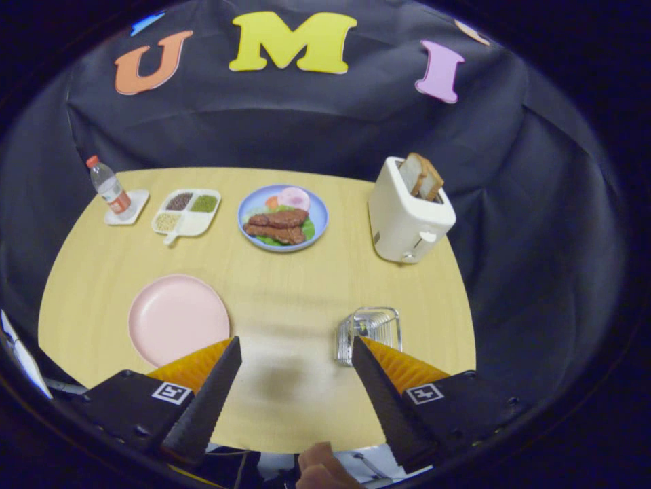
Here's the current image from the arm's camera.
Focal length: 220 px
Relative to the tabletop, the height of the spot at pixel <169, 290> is 1.6 centimetres.
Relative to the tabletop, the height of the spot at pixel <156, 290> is 2.4 centimetres.
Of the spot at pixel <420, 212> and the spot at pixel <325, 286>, the spot at pixel <420, 212> is higher.
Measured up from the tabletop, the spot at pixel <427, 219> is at 15.7 centimetres.
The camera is 38.3 centimetres above the tabletop.
